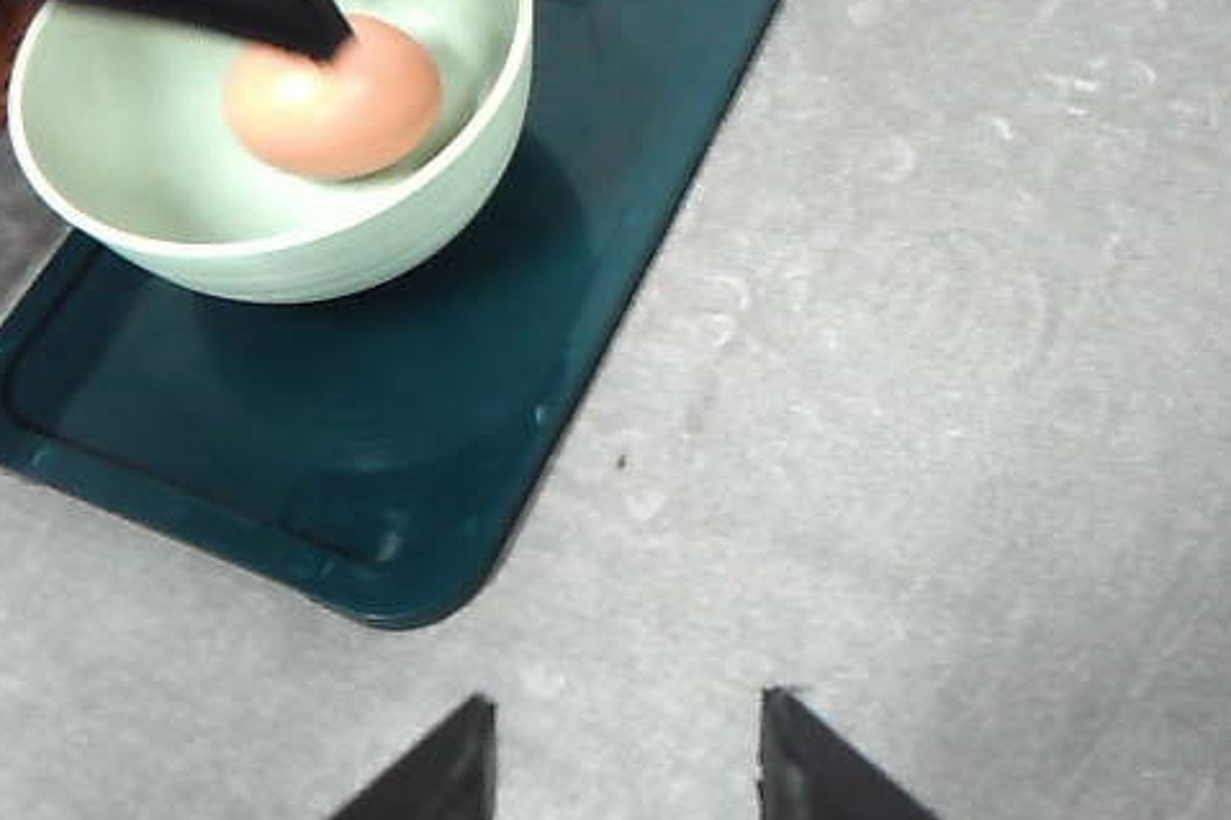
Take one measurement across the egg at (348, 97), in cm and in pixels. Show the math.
Real span ~ 5.9 cm
Edges: (234, 132), (438, 71)
Span in the image = sqrt((438 - 234)**2 + (132 - 71)**2) = 213 px
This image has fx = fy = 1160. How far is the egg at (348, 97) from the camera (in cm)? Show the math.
Distance from the camera = focal length * real span / span in the image = 1160 * 5.9 / 213 = 32.1 cm
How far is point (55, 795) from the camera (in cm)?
27.9
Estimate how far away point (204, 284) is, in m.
0.281
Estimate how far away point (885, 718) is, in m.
0.264
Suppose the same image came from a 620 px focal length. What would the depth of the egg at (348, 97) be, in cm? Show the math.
Distance from the camera = focal length * real span / span in the image = 620 * 5.9 / 213 = 17.2 cm
